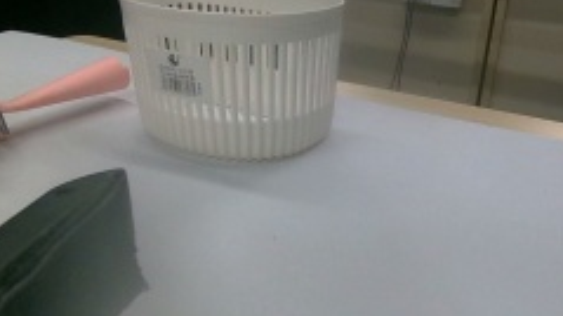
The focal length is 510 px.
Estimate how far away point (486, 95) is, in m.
1.530
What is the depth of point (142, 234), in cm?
27.0
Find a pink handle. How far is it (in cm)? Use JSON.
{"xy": [69, 86], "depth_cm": 38.9}
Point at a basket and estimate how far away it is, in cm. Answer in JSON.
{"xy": [232, 69], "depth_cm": 31.4}
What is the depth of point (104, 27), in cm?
134.6
